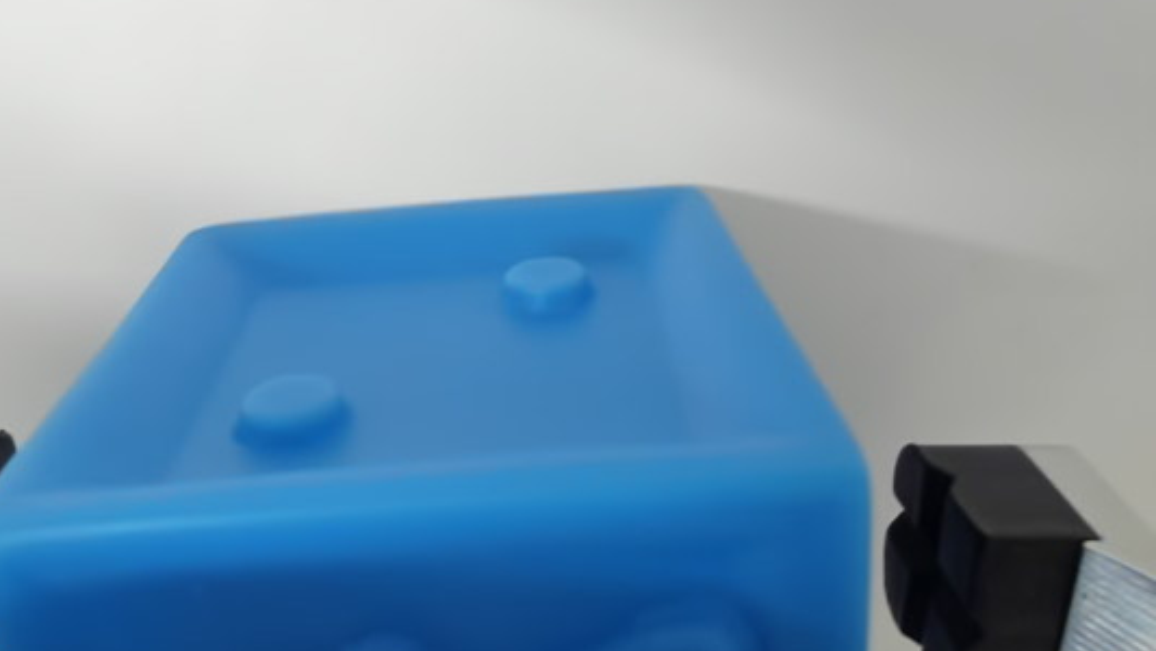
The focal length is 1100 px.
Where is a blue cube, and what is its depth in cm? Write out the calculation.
Pixel: (666, 491)
Endpoints: (31, 442), (853, 442)
Apparent size = 853 − 31 = 822 px
Real size ≈ 5.3 cm
Distance from the camera = focal length × real size ÷ apparent size = 1100 × 5.3 ÷ 822 = 7.1 cm
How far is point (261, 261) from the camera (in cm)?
10.7
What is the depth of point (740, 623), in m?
0.07
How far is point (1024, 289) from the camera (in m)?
0.12
